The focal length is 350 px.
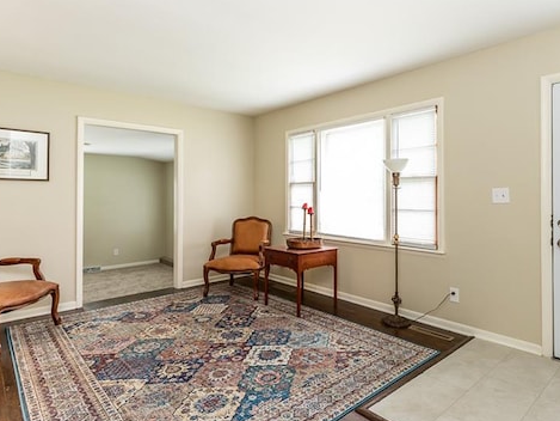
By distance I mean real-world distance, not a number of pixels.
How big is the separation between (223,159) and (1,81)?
243 cm

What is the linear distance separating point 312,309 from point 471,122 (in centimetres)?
232

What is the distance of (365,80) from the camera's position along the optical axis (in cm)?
358

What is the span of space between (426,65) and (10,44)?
137 inches

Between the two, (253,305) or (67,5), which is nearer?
(67,5)

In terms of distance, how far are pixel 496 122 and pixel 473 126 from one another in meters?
0.18

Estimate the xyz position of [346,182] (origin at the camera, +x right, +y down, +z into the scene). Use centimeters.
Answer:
(78, -33, 402)

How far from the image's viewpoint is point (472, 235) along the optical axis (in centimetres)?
289

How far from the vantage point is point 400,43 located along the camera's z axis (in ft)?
8.89

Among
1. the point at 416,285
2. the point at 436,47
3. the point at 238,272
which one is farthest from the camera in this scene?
the point at 238,272

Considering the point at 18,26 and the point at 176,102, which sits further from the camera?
the point at 176,102

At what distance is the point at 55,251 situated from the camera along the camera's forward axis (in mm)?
3867

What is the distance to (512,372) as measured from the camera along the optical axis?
2275 millimetres

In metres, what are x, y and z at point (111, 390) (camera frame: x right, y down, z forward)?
(-1.00, 1.07, 2.23)

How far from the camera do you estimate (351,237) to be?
3968 mm

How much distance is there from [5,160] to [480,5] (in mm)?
4221

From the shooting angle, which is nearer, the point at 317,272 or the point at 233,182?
the point at 317,272

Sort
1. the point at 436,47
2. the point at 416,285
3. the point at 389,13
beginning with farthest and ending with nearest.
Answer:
the point at 416,285 → the point at 436,47 → the point at 389,13

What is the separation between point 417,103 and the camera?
3235mm

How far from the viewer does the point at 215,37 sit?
2724mm

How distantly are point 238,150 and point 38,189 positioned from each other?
2405mm

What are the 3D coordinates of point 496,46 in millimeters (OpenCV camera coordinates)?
(1739, -1320, 2682)

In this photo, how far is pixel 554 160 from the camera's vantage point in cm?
241
